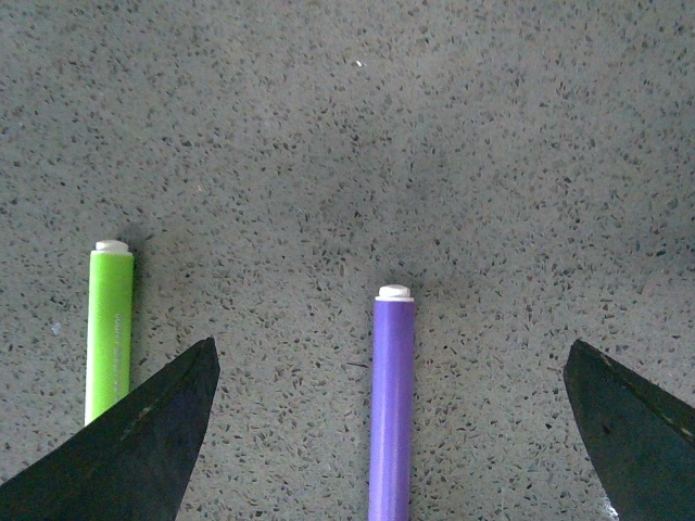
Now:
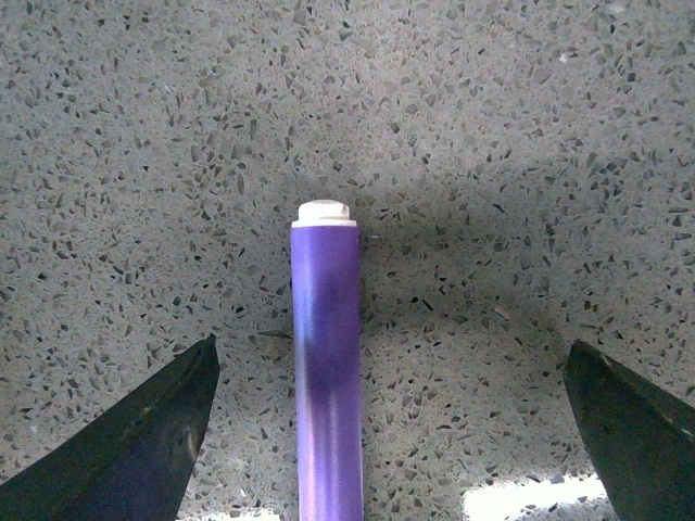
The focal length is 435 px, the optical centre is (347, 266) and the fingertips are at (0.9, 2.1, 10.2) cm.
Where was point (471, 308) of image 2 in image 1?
[480, 354]
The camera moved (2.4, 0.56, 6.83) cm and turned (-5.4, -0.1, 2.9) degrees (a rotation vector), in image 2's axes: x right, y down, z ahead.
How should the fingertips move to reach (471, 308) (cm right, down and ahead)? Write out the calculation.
Same point in image 1: (480, 354)
Lens distortion: small
Without the rotation = (480, 354) rotated by (5.4, 0.1, -2.9) degrees = (482, 305)
Shift in x = 482 − 471 = 11 px
Pixels from centre = 482 − 347 = 135 px
Depth = (focal length × move right − pixels from centre × move ahead) / shift = (435 × 2.4 − 135 × 6.83) / 11 = (1044 − 922.05) / 11 = 121.95 / 11 = 11.1 cm
Right of the camera = (x − centre x) × depth / focal length = (471 − 347) × 11.1 / 435 = 3.2 cm
Down from the camera = (y − centre y) × depth / focal length = (308 − 266) × 11.1 / 435 = 1.1 cm
From the fingertips = (right, down, depth) − fingertips = (3.2, 1.1, 11.1) − (0.9, 2.1, 10.2) = (2.3, -1.0, 0.9) cm
Is that point where the fingertips would close? maybe
